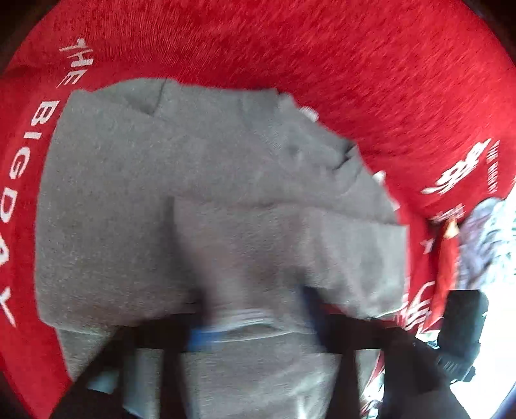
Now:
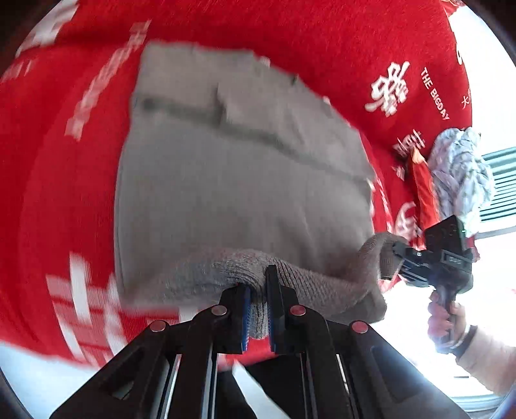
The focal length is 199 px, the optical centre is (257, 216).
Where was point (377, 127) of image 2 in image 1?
[425, 204]
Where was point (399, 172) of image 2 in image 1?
[428, 246]
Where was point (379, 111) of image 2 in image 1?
[435, 193]
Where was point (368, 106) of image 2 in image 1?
[426, 190]
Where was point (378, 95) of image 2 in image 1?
[444, 181]
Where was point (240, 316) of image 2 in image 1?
on the gripper
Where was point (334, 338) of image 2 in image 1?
on the gripper
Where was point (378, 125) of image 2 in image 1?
[427, 202]
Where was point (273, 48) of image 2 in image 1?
[344, 106]
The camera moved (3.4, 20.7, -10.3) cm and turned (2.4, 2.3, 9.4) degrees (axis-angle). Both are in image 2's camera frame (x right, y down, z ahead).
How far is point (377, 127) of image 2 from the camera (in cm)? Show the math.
Match in image 1: (425, 204)
Lens distortion: too large to triangulate
Estimated depth ≈ 52.4 cm
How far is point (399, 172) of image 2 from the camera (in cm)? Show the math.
Match in image 1: (428, 246)
Lens distortion: too large to triangulate
Estimated depth ≈ 63.7 cm
